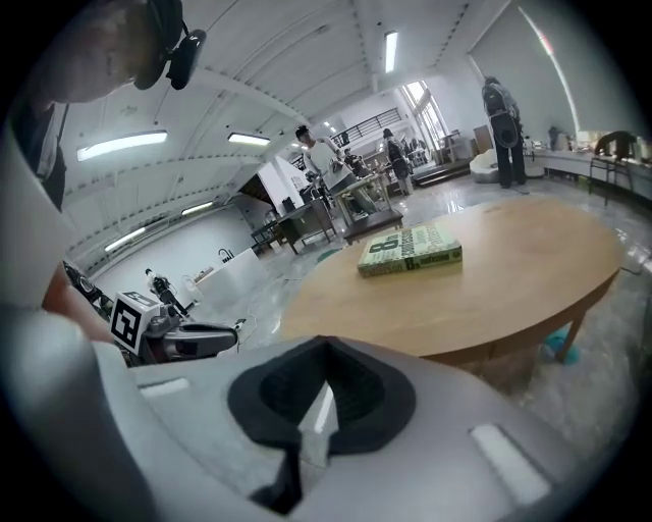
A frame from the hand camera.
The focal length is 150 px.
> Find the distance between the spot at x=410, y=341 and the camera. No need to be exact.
20cm
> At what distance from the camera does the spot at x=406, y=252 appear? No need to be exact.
35cm
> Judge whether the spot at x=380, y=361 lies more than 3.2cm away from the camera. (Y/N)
Y
